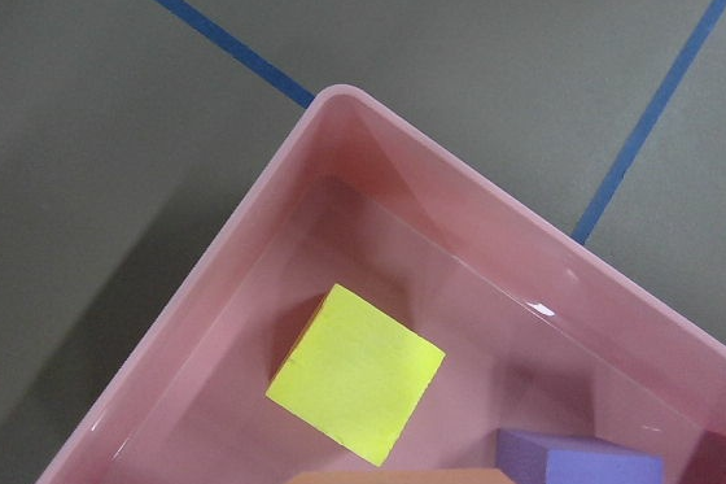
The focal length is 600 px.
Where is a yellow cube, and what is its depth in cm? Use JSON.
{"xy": [357, 373], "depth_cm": 27.6}
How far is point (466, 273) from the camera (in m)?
0.35
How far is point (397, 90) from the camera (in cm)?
36.3
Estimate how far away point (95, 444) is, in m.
0.25
